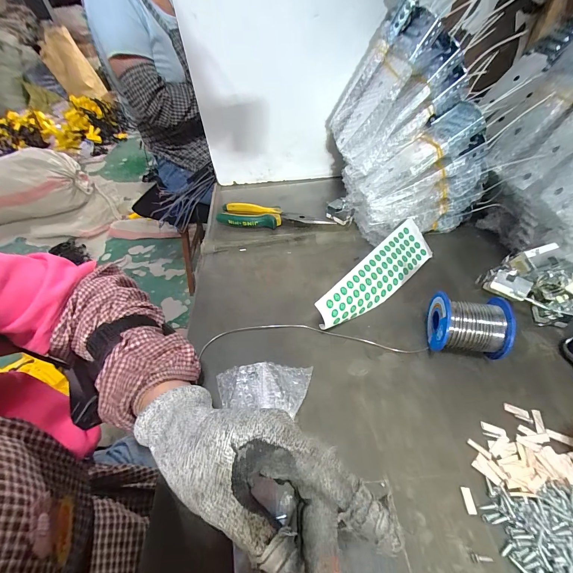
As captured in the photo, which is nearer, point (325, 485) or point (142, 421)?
point (325, 485)

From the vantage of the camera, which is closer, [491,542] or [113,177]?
[491,542]

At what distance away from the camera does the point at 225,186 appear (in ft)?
1.944

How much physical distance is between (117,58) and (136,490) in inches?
38.69

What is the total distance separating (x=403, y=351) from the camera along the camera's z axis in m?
0.323

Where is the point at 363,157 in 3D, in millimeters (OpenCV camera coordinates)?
(113, -189, 422)

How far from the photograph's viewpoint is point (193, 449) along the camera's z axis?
17.7cm

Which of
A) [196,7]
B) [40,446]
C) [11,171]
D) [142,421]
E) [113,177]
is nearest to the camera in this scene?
[142,421]

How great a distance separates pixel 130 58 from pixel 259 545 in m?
1.048

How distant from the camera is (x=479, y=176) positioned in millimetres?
389

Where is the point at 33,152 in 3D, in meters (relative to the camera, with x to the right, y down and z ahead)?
(-1.604, -0.847, 1.827)

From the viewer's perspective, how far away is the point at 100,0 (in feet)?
2.338

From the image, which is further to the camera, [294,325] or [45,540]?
[294,325]

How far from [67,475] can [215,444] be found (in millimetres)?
202

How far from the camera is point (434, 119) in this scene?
402mm

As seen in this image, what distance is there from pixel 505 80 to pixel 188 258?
1.134m

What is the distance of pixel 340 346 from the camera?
332 millimetres

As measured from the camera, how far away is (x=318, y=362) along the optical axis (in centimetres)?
32.2

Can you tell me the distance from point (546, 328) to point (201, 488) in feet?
1.284

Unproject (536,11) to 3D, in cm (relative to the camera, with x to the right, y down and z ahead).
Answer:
(35.9, -39.5, 41.4)

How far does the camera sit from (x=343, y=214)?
47.2 centimetres

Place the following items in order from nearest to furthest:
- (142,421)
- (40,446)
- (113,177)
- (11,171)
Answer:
(142,421) → (40,446) → (11,171) → (113,177)

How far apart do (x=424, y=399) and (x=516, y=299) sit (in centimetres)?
17.0
